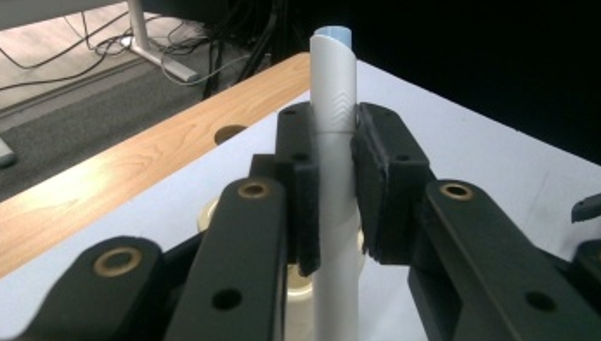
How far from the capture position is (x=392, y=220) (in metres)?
0.085

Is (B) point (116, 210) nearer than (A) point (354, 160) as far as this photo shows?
No

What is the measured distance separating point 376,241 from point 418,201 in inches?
0.53

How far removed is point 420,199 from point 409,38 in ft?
4.067

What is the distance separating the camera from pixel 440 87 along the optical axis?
1206 mm

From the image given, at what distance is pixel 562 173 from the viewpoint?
429 mm

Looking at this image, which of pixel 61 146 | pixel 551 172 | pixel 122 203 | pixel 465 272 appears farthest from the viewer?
pixel 61 146

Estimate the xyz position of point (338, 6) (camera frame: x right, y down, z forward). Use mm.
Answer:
(134, -578, 1315)

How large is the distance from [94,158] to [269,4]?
4.769 feet

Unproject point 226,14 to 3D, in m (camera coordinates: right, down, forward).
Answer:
(-0.348, -0.731, 1.767)

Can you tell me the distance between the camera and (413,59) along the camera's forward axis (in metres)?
1.224

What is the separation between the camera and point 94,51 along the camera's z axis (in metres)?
1.787

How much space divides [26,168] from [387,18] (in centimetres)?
125.8

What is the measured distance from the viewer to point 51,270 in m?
0.288

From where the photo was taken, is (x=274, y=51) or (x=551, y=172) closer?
(x=551, y=172)

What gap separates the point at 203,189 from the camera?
14.28 inches

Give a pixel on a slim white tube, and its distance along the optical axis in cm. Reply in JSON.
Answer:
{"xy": [333, 137], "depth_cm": 9.7}

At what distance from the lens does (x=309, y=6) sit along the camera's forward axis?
4.586 ft
